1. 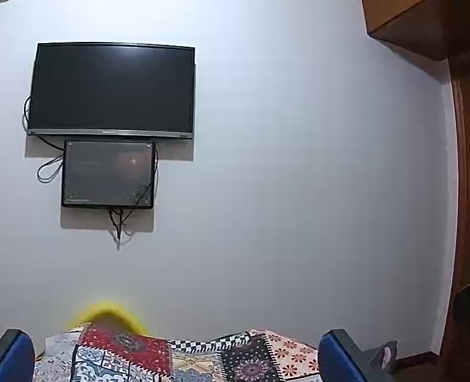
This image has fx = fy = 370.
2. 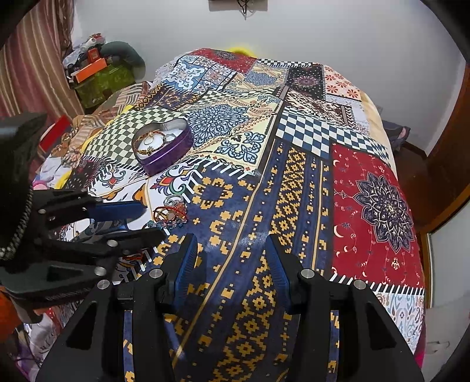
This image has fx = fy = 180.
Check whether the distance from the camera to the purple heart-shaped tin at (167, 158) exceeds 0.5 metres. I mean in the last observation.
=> No
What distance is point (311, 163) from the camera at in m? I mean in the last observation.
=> 0.22
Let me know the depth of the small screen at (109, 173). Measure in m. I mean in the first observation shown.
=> 1.48
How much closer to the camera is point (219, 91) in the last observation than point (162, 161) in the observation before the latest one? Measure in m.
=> 1.15
